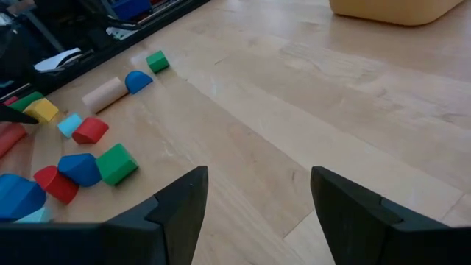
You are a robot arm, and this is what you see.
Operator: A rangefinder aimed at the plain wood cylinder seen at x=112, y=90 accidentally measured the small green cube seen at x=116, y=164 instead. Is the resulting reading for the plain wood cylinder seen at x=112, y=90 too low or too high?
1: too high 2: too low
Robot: 2
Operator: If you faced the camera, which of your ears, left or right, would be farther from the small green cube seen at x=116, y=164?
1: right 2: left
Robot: 2
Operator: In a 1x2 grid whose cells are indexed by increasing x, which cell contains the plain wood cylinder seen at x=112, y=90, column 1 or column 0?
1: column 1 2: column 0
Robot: 2
